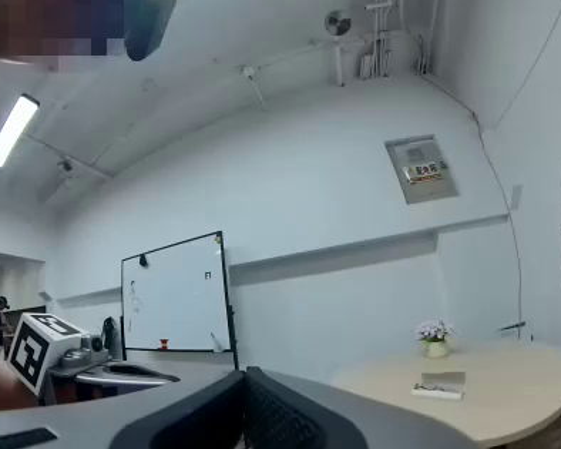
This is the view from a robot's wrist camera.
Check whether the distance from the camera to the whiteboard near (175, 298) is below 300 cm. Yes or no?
Yes

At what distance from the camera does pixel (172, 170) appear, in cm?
218 cm

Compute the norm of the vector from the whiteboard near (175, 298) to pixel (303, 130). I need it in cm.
181 cm

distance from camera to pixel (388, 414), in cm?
6 cm

